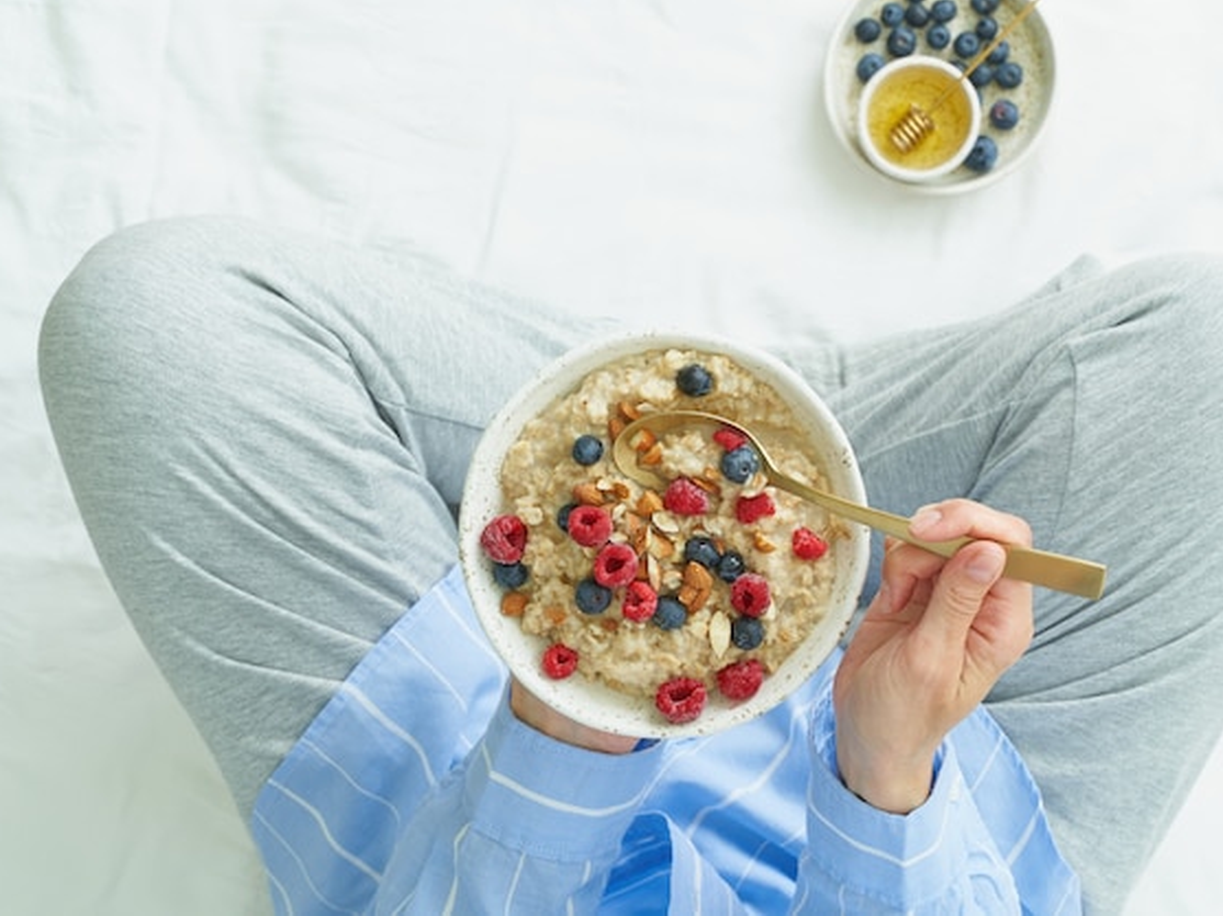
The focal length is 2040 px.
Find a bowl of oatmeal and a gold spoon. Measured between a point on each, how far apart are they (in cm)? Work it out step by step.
Bowl of oatmeal: pixel (666, 548), depth: about 80.0 cm
Gold spoon: pixel (872, 517), depth: about 78.6 cm
Gap across the image: about 8.1 cm
Depth gap = 80.0 - 78.6 = 1.4 cm
Total distance = sqrt(gap across the image^2 + depth gap^2) = sqrt(8.1^2 + 1.4^2) = 8.2 cm
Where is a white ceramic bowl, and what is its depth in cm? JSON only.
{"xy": [604, 697], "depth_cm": 81.7}
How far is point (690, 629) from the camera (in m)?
0.80
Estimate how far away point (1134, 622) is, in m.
0.99
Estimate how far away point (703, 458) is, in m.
0.81
